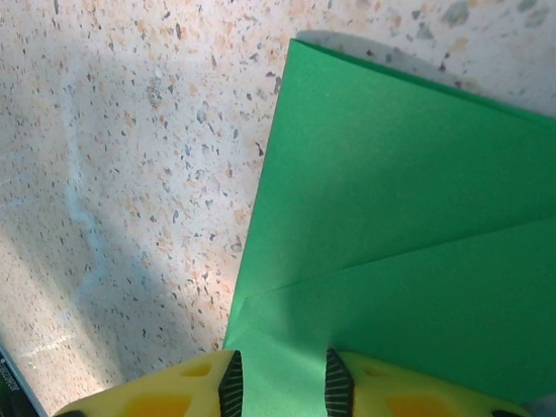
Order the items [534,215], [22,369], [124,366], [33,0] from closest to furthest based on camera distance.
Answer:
1. [534,215]
2. [33,0]
3. [124,366]
4. [22,369]

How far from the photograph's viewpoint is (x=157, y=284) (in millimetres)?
140

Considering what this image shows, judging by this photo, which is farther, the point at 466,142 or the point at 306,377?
the point at 306,377

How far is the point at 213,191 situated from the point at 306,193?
3.4cm

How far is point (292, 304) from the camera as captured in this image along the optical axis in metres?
0.09

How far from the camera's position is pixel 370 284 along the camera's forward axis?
0.08 metres

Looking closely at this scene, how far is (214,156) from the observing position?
0.10 m

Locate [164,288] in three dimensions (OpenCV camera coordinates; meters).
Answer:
(-0.040, 0.028, 0.137)

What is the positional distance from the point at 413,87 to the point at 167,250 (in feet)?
0.31

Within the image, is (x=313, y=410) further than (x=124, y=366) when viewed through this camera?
No

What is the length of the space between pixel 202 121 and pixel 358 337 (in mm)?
65

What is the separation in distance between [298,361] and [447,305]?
0.04 metres

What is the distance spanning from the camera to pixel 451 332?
6.8 centimetres

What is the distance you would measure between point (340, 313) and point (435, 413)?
2.6 cm

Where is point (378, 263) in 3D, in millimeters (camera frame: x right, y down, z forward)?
(19, 11, 75)

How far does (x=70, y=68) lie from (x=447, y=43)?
5.34 inches

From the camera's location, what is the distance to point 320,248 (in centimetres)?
8.3

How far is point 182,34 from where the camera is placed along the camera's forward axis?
0.334 ft

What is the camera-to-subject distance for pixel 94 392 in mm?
216

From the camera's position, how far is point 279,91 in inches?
3.24

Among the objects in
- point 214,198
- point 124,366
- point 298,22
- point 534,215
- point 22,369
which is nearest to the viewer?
point 534,215

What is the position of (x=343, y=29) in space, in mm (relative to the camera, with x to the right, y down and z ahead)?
(12, -32, 73)

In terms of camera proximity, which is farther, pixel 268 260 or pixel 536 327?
pixel 268 260
